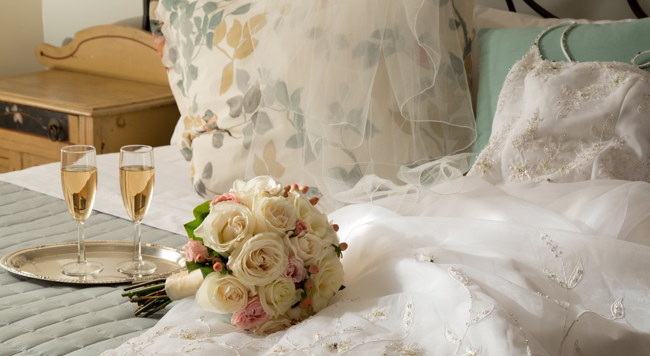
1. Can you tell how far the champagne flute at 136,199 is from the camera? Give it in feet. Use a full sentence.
The champagne flute at 136,199 appears at a camera distance of 4.8 feet.
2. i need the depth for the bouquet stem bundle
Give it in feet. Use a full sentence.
The distance between the lens and the bouquet stem bundle is 4.5 feet.
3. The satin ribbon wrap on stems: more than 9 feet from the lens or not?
no
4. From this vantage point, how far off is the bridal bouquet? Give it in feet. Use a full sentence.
The z-distance from the camera to the bridal bouquet is 3.9 feet.
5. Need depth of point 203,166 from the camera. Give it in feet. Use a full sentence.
The range from the camera to point 203,166 is 6.4 feet.
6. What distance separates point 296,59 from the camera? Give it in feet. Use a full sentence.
Seen from the camera, point 296,59 lies at a depth of 5.5 feet.
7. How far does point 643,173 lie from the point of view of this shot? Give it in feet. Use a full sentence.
The depth at point 643,173 is 5.2 feet.
